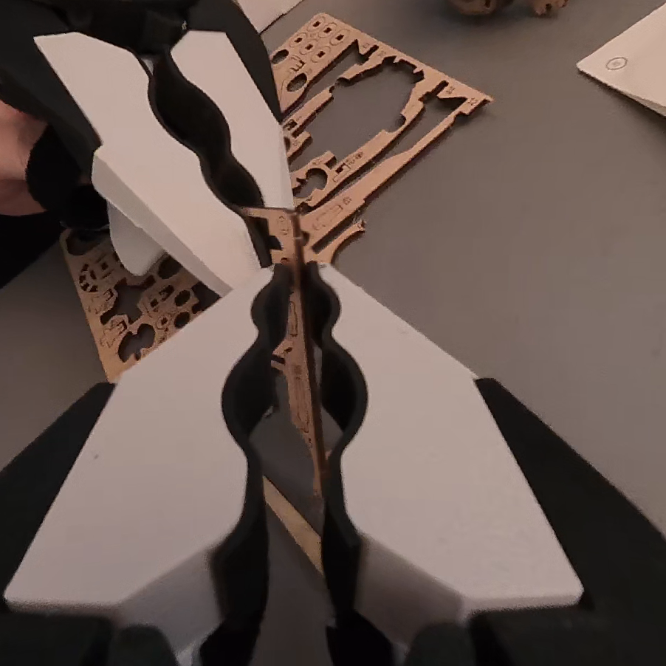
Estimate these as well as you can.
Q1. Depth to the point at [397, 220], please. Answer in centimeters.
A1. Approximately 21.8 centimeters.

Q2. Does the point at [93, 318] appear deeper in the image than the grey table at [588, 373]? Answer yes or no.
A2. yes

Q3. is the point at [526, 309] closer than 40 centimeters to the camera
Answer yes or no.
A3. yes

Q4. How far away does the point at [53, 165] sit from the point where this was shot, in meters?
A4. Roughly 0.174 meters.

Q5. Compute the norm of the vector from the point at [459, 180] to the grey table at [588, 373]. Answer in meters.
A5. Approximately 0.086 meters.

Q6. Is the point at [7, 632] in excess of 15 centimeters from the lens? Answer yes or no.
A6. no

